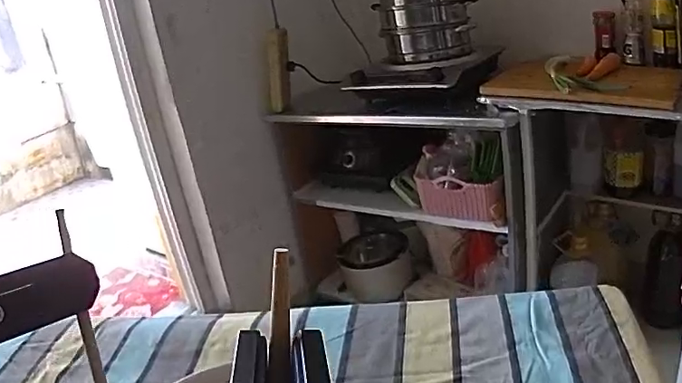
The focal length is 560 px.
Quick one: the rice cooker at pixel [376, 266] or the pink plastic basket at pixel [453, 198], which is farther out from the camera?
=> the rice cooker
